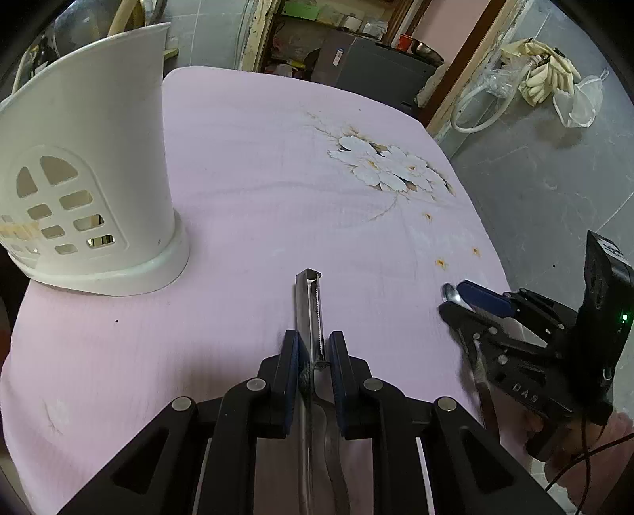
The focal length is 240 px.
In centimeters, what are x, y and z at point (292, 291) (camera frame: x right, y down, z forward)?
(-1.2, 0.9, 14.4)

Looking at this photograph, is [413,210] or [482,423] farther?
[413,210]

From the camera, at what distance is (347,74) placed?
0.79 m

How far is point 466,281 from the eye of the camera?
0.18 meters

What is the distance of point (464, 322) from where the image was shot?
0.15 m

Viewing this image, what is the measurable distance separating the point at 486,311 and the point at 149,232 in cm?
24.7

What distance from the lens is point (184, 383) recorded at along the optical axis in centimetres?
10.1

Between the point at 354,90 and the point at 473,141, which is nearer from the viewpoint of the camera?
the point at 473,141

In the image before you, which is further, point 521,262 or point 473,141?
point 473,141

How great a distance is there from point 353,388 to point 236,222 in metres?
0.13

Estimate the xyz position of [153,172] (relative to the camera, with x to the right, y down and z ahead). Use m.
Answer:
(-0.066, -0.043, 0.078)

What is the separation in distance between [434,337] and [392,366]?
45mm

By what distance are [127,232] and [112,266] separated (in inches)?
0.98

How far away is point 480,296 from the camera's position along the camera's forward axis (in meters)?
0.17

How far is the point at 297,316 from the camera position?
13.2 centimetres

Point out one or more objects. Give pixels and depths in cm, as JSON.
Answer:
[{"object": "steel peeler", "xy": [311, 305], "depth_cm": 13.0}]

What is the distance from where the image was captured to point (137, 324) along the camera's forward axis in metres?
0.11

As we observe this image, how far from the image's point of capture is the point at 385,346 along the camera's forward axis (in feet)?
0.47
